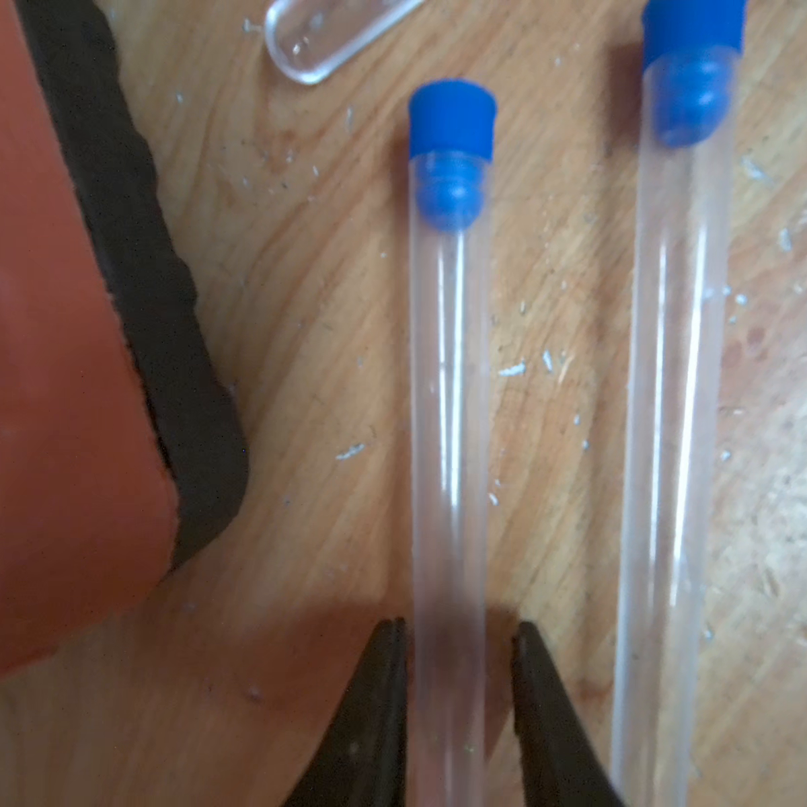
Find the distance between the tube at column 316, row 31 and the camera. Report lengths in cm. Roughly is fine. Use a full sentence.
Measured from the camera, the tube at column 316, row 31 is 10 cm away.
